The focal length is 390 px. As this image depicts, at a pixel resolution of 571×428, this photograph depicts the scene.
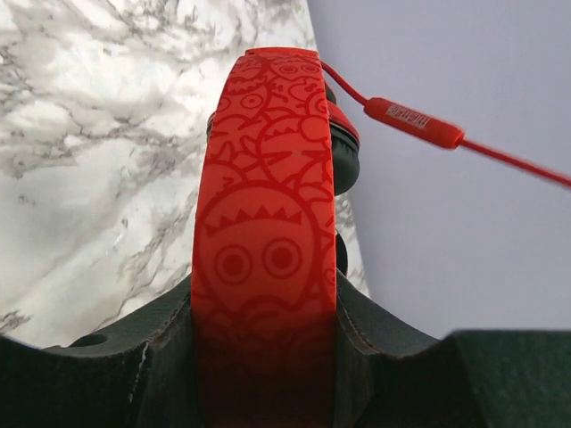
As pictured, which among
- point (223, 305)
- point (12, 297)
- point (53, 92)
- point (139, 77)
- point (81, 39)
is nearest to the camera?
point (223, 305)

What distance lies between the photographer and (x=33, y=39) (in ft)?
0.957

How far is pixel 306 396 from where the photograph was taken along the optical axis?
0.316 feet

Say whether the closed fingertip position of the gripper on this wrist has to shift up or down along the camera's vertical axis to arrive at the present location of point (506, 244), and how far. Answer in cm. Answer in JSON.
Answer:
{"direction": "down", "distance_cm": 3.1}

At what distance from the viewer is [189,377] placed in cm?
9.2

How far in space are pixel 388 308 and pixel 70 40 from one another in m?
0.697

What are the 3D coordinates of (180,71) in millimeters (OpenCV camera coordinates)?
(-111, -151, 411)

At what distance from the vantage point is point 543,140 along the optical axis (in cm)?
56.8

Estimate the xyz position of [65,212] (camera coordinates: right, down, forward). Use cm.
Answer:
(-17.1, -0.1, 30.0)

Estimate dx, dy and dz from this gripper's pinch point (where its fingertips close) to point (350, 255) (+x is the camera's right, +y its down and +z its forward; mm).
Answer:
(127, 57, 568)

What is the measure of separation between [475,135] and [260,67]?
584 mm

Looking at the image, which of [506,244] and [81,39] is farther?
[506,244]

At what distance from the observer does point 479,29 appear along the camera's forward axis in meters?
0.573

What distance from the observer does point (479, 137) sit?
614 mm

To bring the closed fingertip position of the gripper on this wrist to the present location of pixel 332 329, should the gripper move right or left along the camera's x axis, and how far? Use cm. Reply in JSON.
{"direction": "right", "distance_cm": 1.8}

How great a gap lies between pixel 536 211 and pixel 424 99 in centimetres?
25.2

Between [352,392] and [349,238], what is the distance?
0.660 meters

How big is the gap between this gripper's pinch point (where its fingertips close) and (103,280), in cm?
22.6

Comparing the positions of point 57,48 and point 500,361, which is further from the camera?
point 57,48

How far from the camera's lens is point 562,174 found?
564 mm

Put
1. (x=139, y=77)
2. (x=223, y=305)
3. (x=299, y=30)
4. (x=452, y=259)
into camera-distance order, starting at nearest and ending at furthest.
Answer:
(x=223, y=305) → (x=139, y=77) → (x=299, y=30) → (x=452, y=259)

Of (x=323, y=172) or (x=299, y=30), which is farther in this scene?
(x=299, y=30)

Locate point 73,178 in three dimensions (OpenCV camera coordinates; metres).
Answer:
(-0.169, -0.028, 0.307)

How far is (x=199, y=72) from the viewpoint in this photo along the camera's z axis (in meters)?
0.433

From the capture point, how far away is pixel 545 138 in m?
0.566

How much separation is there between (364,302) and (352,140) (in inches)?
4.74

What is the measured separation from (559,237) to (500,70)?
0.894 ft
